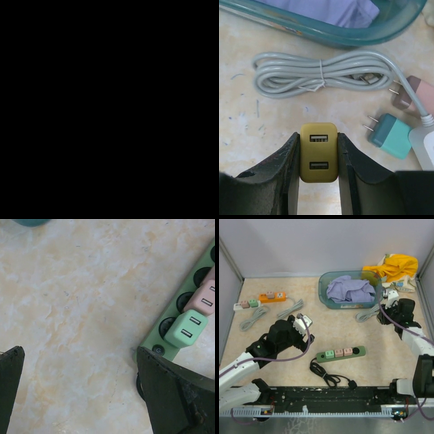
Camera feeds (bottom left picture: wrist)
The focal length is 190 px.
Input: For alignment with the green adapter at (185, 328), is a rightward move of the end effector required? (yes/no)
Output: Yes
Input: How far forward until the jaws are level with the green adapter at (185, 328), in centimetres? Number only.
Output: 6.0
